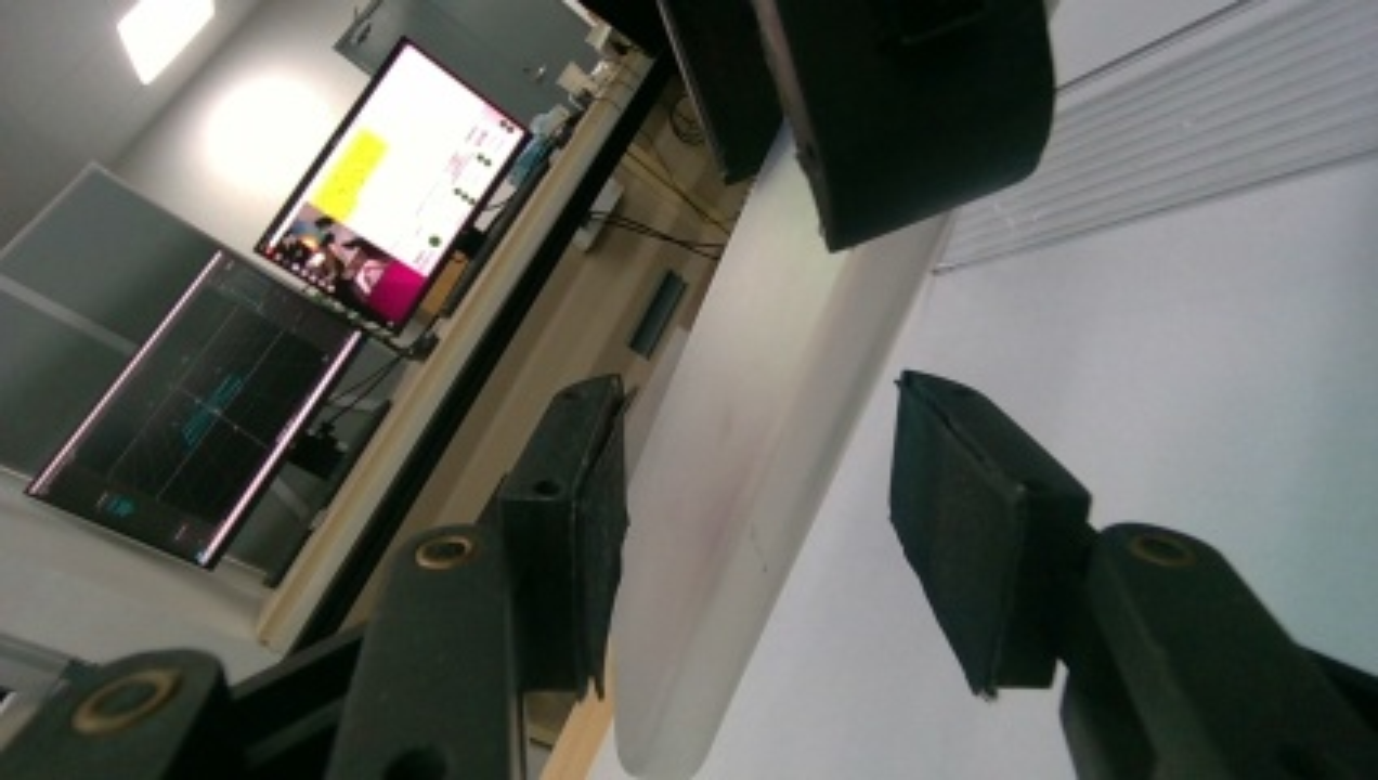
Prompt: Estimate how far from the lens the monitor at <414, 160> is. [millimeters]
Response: About 1691 millimeters

